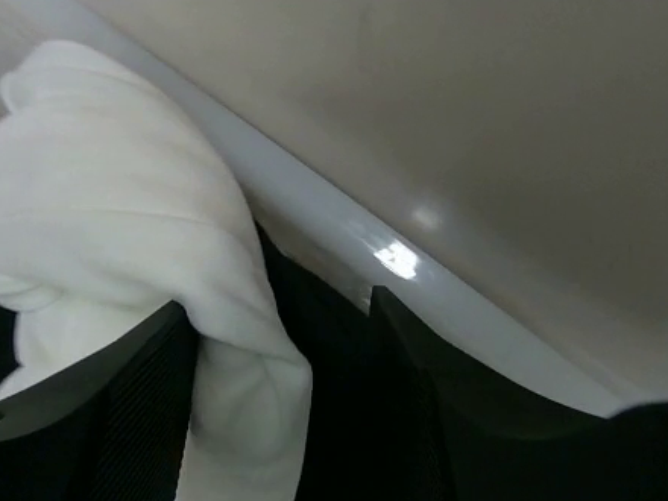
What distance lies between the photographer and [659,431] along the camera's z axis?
0.035 meters

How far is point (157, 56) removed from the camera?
0.182 m

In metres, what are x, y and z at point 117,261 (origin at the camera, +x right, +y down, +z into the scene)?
(-0.050, 0.003, 0.136)

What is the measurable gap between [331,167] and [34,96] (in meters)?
0.088

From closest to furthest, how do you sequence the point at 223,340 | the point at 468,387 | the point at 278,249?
1. the point at 468,387
2. the point at 223,340
3. the point at 278,249

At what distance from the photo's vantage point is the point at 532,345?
153 mm

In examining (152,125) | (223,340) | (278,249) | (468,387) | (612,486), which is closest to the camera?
(612,486)

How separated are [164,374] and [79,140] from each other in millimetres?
74

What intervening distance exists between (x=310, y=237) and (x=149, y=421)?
81 mm

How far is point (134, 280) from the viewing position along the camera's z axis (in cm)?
13.6

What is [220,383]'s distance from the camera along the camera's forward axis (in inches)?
5.42

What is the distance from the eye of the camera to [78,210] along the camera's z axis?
0.463 feet

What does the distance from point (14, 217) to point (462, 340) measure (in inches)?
4.72

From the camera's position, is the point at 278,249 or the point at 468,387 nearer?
the point at 468,387

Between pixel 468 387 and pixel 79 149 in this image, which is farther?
pixel 79 149

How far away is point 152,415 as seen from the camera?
10.3 centimetres

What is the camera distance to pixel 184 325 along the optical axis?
0.127 meters

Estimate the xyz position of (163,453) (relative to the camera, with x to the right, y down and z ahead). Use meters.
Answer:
(-0.031, 0.037, 0.110)

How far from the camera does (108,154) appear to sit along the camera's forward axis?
14.8cm

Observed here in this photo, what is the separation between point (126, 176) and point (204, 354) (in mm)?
47

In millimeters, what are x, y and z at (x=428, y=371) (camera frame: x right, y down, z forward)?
(14, 18, 94)

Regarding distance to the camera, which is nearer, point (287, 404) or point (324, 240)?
point (287, 404)
